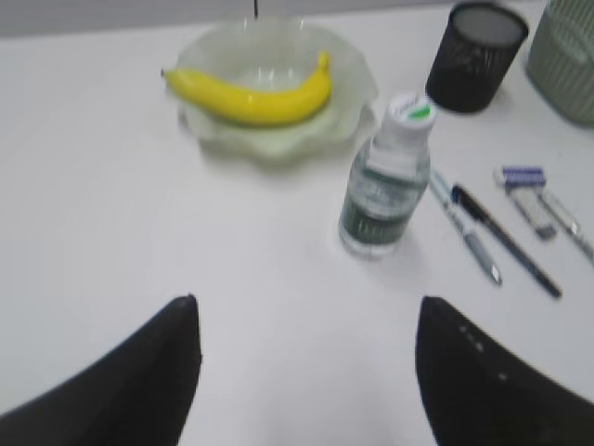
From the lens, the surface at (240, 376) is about 357 millimeters away.
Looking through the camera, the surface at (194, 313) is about 113 millimeters away.
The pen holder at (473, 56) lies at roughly 463 millimeters from the camera.
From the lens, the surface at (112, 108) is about 512 millimeters away.
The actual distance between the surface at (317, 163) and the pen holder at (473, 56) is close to 189 millimeters.
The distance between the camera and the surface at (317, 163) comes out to 480 millimeters.
